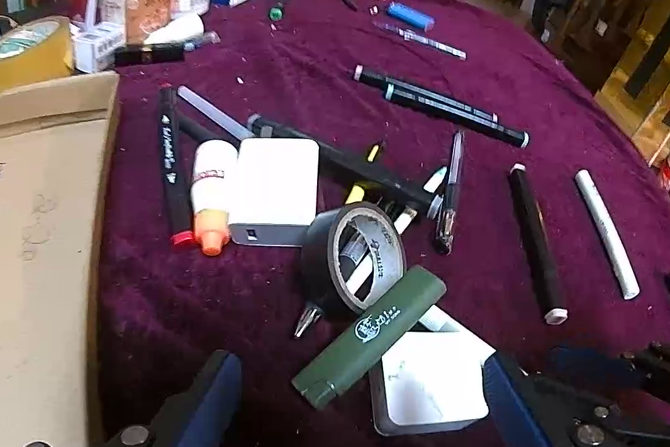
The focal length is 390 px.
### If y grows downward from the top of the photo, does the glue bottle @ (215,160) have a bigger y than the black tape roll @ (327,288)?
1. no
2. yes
1

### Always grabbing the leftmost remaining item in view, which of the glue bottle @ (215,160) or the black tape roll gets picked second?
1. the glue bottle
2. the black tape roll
2

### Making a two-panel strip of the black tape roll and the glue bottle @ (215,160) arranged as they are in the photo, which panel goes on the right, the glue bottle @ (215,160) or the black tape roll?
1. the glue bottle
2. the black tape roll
2

